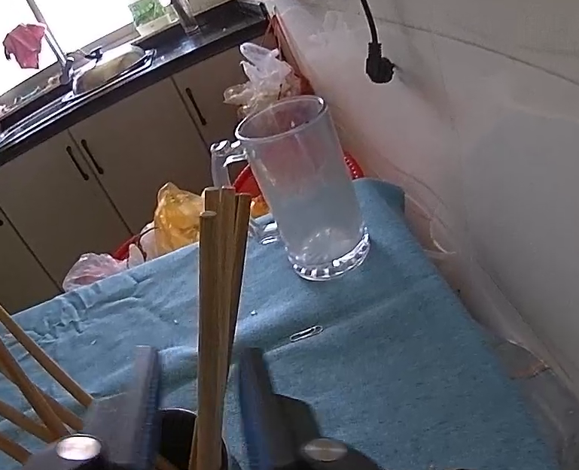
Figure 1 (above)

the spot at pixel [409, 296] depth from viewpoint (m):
0.37
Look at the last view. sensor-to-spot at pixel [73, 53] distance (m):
1.68
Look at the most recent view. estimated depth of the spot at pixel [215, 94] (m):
1.34
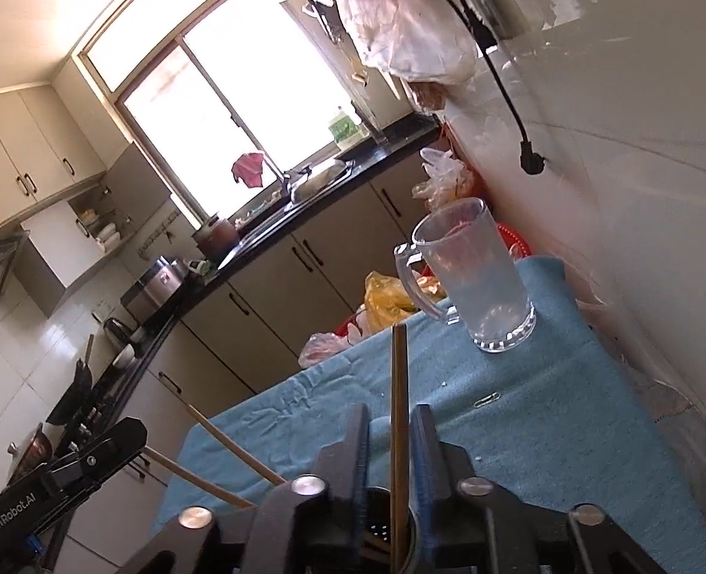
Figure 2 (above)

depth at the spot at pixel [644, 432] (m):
0.20
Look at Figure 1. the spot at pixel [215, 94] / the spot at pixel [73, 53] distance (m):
0.82
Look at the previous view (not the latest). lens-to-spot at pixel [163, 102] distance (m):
1.32
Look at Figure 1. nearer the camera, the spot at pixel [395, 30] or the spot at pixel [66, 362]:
spot at pixel [66, 362]
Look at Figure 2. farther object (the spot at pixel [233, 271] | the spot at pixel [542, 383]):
spot at pixel [233, 271]
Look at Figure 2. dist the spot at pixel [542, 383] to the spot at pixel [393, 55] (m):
0.48
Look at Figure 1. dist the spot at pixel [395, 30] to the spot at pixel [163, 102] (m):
0.96
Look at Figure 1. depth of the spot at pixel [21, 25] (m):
1.39
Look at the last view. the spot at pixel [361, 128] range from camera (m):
1.75
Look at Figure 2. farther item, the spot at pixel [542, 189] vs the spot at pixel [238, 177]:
spot at pixel [238, 177]
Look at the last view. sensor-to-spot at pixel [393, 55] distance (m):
0.47
